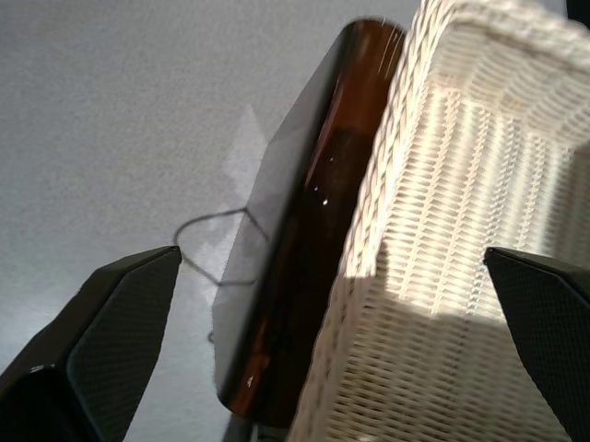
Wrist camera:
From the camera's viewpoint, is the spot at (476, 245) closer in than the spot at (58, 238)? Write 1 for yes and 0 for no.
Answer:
1
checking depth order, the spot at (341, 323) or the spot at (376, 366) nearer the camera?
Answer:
The spot at (341, 323) sits closer.
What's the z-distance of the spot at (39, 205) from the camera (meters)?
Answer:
The spot at (39, 205) sits about 0.523 m away.
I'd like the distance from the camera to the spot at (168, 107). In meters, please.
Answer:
Estimated at 0.543 m.
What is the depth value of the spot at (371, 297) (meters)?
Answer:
Maybe 0.215 m.
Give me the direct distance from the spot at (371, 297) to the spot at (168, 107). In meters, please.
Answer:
0.459 m
